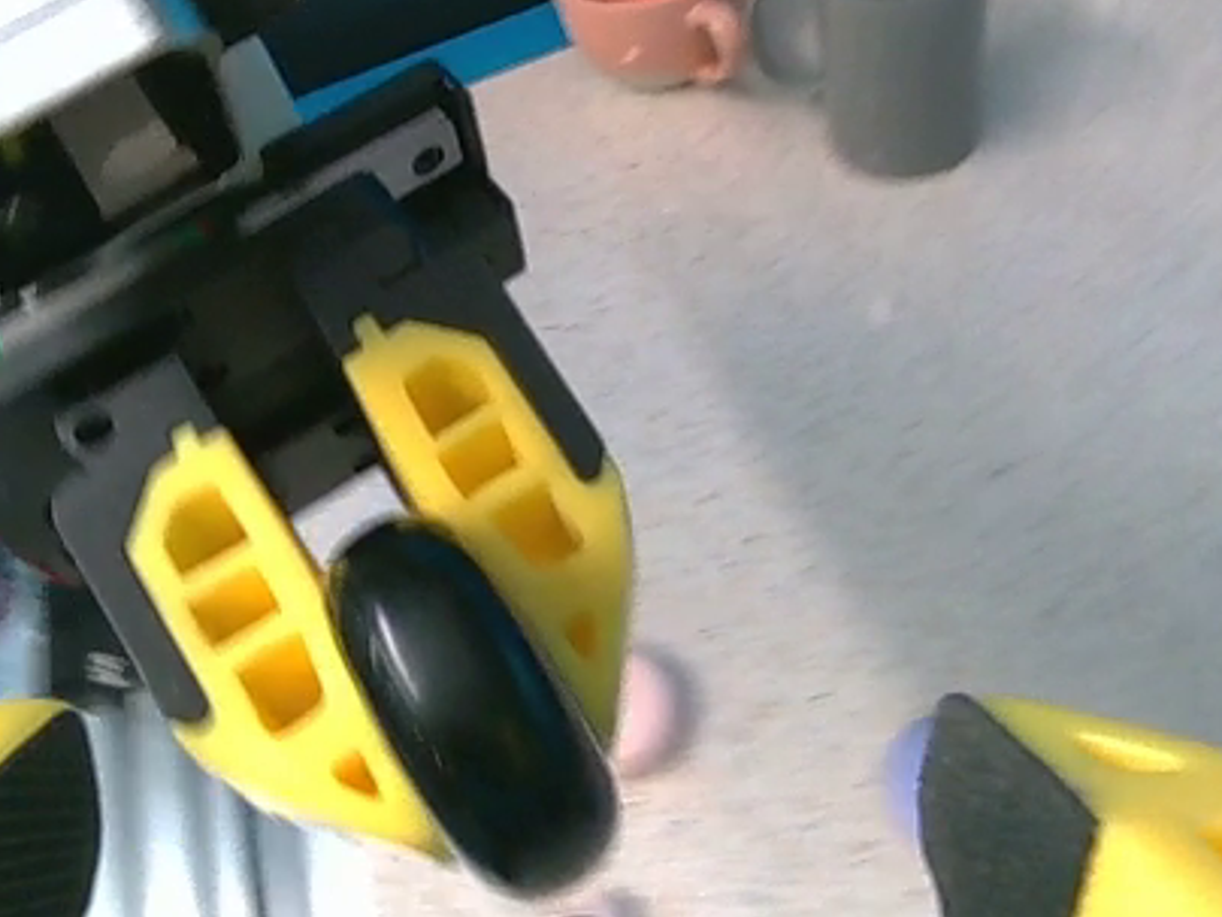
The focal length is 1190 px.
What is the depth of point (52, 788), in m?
0.085
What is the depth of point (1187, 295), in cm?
52.0
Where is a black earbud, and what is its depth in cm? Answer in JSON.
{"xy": [491, 736], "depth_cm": 12.9}
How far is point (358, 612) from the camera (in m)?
0.138
